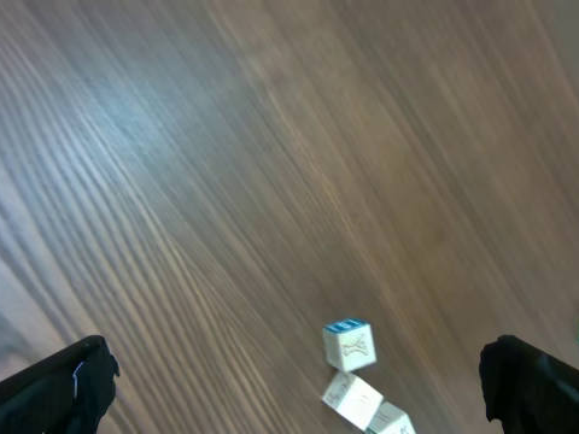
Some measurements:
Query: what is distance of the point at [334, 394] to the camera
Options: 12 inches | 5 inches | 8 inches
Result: 12 inches
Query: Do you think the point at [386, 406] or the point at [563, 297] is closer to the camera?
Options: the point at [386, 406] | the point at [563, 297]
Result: the point at [386, 406]
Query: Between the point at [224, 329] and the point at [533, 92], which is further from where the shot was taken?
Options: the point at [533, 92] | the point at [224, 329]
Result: the point at [533, 92]
